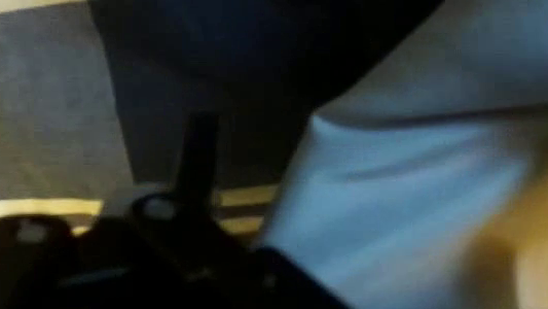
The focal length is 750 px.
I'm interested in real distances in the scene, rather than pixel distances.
Quick check: how far is the spot at pixel (437, 181) from the spot at pixel (171, 143)?
Answer: Close to 0.090 meters.
Going by depth from the camera, is the spot at pixel (515, 136) the nearer one relative to the spot at pixel (523, 22)?
Answer: No
Tell me the distance between the spot at pixel (196, 0) and the spot at pixel (523, 22).
Answer: 0.096 meters
how far away is the spot at pixel (171, 143) from the camera in this shot
Answer: Maybe 0.220 meters.
quick check: the spot at pixel (437, 181) or the spot at pixel (196, 0) closer to cam?
Answer: It's the spot at pixel (437, 181).
Measure how much further back the spot at pixel (530, 200) is relative to the spot at pixel (168, 255).
Answer: 0.058 meters more distance.
What distance separates the spot at pixel (530, 200) from the spot at pixel (168, 255)?
Answer: Looks like 0.092 meters.
